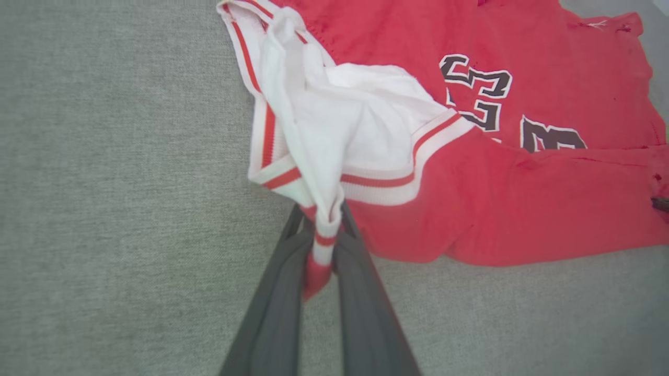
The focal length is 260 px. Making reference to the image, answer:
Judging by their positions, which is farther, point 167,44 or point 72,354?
point 167,44

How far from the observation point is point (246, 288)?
0.133 metres

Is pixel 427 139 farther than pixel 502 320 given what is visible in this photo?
No

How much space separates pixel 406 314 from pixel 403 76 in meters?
0.144

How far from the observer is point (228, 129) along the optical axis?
0.149 m

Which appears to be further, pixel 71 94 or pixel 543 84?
pixel 543 84

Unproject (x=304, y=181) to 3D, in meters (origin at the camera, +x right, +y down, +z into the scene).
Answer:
(-0.009, 0.000, 0.086)

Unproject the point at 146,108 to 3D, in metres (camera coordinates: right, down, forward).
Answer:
(-0.106, -0.040, 0.142)

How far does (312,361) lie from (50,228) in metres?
0.148

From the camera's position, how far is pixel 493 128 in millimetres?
186

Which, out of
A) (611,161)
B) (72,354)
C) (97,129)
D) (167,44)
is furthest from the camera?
(611,161)

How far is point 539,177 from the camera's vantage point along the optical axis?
0.179 metres

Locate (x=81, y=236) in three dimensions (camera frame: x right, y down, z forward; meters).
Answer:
(-0.124, 0.028, 0.121)

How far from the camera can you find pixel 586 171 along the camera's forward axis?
0.608 feet

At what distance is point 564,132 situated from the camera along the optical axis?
0.674 ft

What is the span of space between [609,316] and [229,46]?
35.4cm

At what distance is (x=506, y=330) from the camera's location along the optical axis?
0.166m

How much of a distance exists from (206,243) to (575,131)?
0.293m

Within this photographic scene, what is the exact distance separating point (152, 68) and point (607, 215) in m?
0.339

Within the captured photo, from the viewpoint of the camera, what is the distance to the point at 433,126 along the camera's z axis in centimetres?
14.9

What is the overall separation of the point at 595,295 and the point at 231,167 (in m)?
0.287

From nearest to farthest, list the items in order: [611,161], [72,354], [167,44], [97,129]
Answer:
1. [72,354]
2. [97,129]
3. [167,44]
4. [611,161]

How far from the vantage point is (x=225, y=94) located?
154 mm
